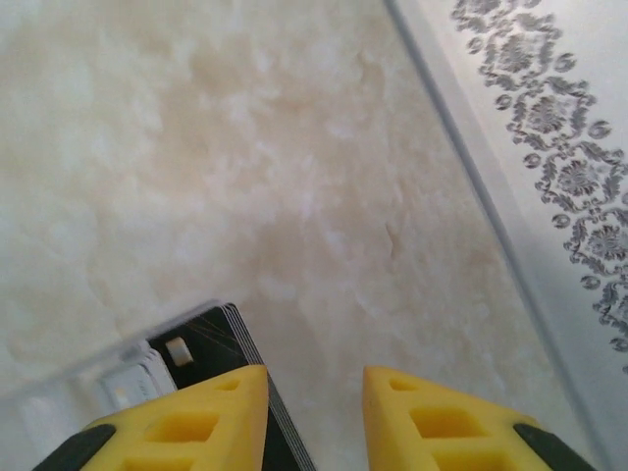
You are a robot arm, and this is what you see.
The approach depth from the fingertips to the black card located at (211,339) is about 56 mm.
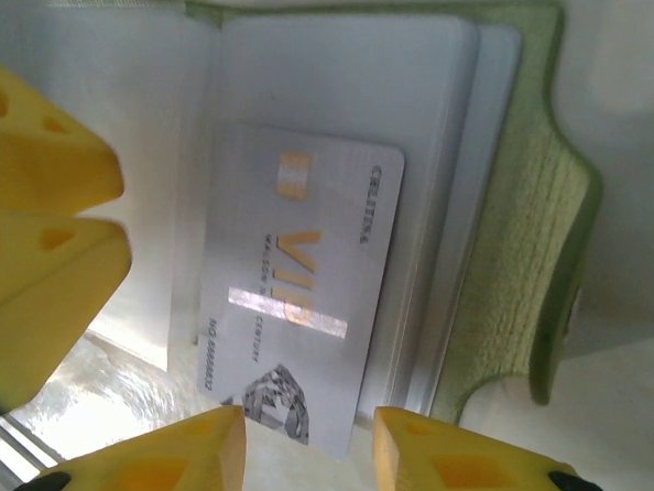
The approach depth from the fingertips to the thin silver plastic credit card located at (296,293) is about 33 mm.
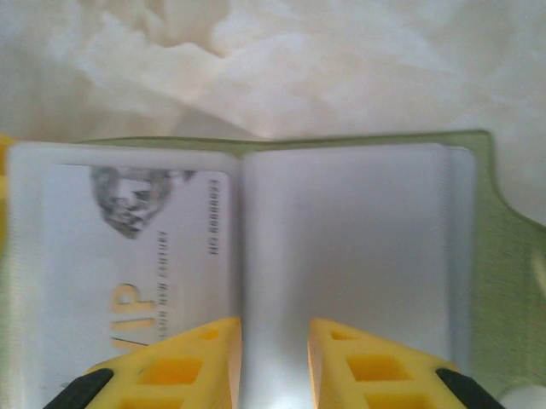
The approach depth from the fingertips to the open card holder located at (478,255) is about 20 mm.
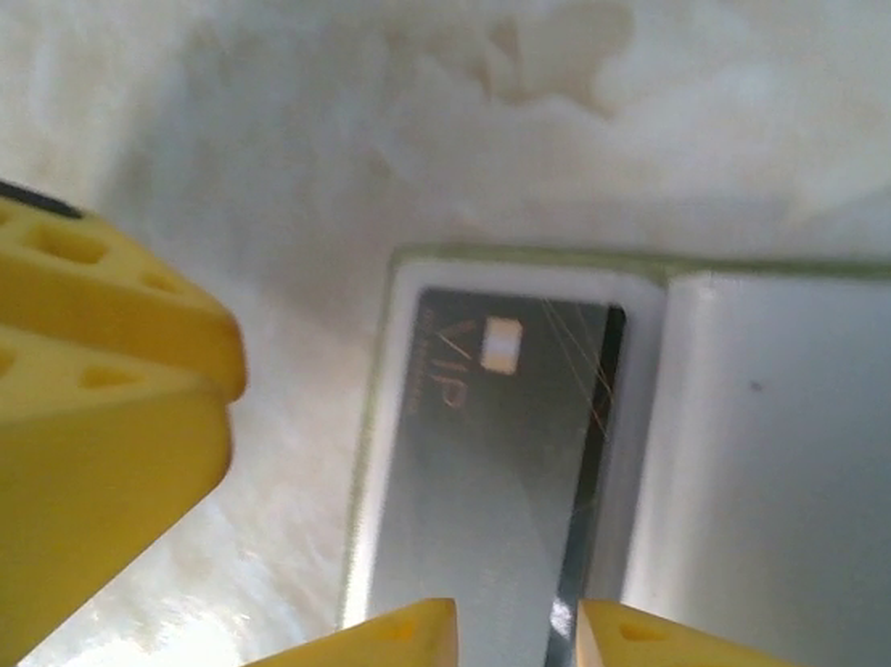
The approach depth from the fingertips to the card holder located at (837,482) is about 19 mm.
